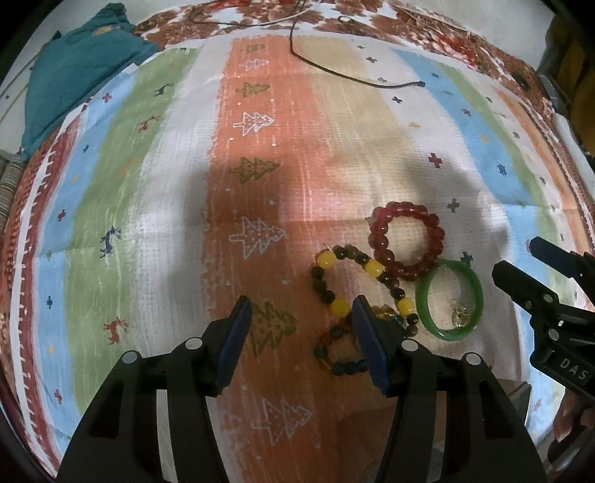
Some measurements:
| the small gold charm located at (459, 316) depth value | 6.3 inches |
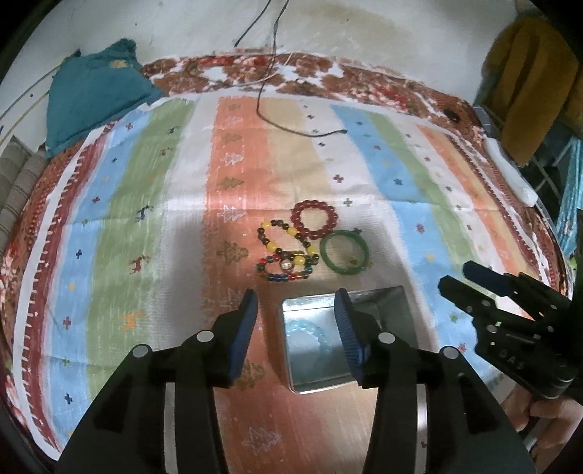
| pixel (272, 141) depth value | 16.7 inches |
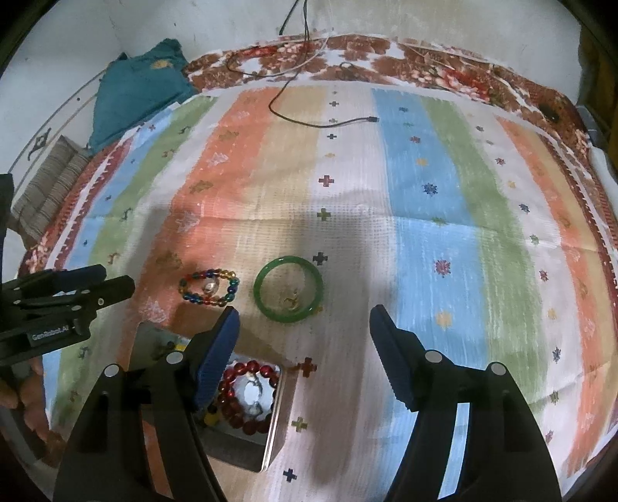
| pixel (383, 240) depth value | 9.9 inches |
